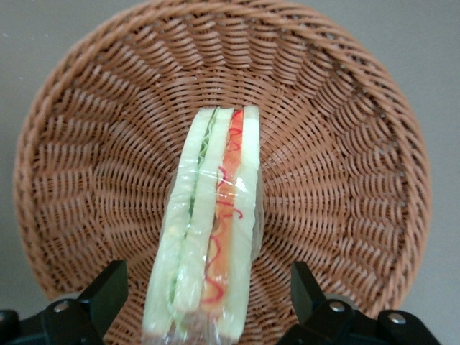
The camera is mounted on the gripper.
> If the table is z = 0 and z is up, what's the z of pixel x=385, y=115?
Roughly 0.058 m.
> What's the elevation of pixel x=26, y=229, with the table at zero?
Roughly 0.052 m.
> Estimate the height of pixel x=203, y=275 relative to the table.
Roughly 0.118 m.
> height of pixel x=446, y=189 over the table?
Roughly 0.000 m.
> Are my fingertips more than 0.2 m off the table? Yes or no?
No.
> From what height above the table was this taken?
Roughly 0.243 m.
